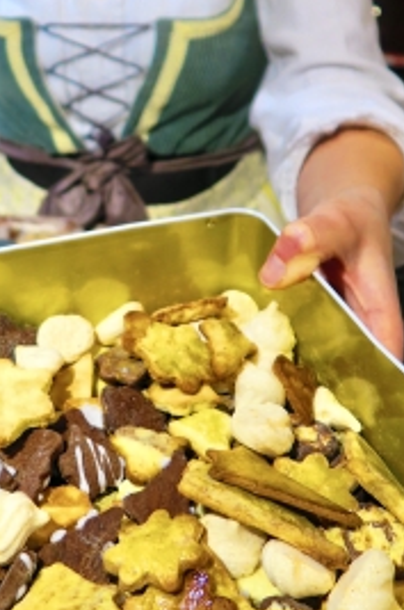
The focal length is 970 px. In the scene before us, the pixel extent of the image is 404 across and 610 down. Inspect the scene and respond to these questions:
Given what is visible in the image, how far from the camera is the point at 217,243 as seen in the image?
59 cm

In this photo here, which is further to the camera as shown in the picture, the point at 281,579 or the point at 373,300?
the point at 373,300

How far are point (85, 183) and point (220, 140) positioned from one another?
170 millimetres

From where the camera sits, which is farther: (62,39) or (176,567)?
(62,39)

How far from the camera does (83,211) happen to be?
3.56ft

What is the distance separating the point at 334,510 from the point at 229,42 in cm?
70

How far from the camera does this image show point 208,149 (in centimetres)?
113

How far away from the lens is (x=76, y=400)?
0.54m

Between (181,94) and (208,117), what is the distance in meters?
0.05

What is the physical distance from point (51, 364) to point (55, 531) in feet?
0.31

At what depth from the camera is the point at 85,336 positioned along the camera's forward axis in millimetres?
557

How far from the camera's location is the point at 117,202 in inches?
42.7

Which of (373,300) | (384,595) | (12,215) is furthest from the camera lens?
(12,215)

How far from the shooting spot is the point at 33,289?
56 cm

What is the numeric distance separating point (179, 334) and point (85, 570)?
0.47 feet

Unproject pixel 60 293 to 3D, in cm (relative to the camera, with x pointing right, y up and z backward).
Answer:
(-8, 1, -57)

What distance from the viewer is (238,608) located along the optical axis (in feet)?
1.41

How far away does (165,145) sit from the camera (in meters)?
1.11

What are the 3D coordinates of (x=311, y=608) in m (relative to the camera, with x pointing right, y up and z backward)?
(0.05, -0.13, -0.45)

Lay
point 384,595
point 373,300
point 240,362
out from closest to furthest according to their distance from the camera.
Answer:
1. point 384,595
2. point 240,362
3. point 373,300

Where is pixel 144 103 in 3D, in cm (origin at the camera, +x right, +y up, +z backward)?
(-6, 23, -108)

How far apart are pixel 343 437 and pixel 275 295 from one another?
0.32 ft

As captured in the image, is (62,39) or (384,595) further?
(62,39)
